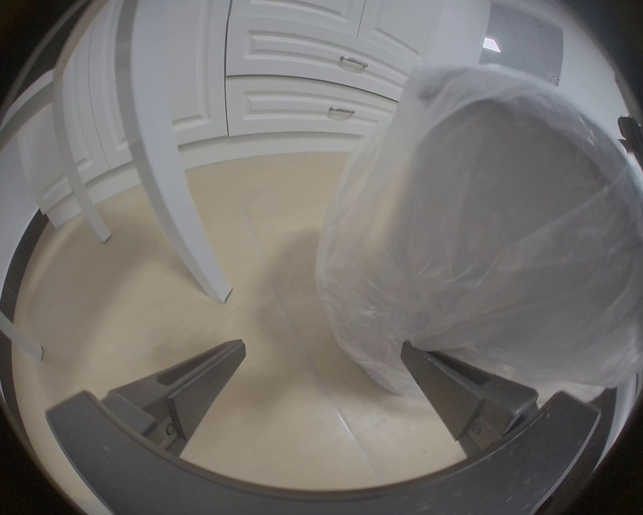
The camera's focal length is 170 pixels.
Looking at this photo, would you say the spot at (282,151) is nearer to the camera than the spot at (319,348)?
no

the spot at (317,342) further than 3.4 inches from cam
yes

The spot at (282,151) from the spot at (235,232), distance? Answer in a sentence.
A string stretched from the spot at (282,151) to the spot at (235,232) would measure 17.4 inches.

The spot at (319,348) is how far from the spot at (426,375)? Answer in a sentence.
As the crow flies, the spot at (426,375) to the spot at (319,348) is 6.0 inches.

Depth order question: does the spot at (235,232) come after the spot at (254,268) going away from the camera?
yes

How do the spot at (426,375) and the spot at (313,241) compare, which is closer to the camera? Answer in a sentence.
Of the spot at (426,375) and the spot at (313,241), the shallower in depth is the spot at (426,375).

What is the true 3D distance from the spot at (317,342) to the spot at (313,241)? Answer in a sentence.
The spot at (317,342) and the spot at (313,241) sit about 6.9 inches from each other.

